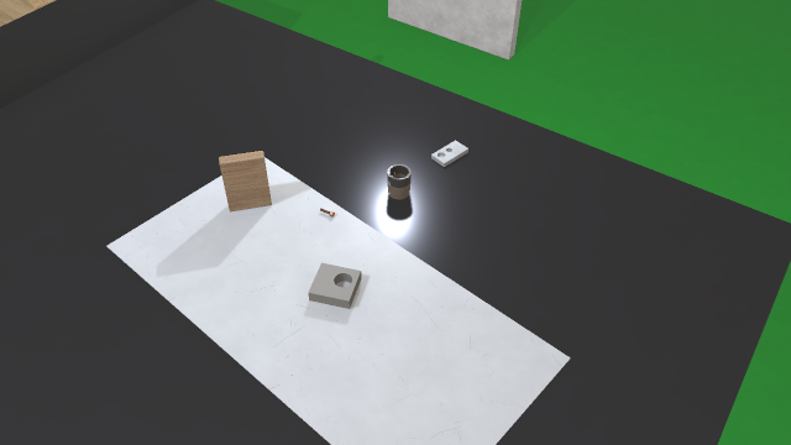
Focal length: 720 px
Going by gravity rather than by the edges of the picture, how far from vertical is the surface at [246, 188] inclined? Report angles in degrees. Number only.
0
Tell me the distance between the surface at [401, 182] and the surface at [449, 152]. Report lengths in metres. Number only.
0.153
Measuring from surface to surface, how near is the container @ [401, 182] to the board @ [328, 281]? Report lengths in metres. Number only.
0.191
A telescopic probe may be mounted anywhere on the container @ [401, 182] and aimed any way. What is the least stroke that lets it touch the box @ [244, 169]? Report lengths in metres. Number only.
0.202
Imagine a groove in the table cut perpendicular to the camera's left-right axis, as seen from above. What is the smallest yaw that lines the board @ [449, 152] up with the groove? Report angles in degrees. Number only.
47
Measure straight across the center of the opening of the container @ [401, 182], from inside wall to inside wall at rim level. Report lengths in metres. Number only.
0.033
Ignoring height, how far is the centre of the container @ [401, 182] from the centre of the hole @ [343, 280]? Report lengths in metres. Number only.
0.239
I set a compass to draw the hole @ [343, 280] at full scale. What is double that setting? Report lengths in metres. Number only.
0.028
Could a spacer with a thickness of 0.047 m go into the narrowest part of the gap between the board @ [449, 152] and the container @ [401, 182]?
yes
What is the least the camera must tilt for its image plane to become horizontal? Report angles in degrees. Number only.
45
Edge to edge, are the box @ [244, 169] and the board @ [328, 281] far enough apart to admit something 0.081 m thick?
yes
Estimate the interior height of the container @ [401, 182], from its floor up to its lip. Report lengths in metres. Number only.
0.041
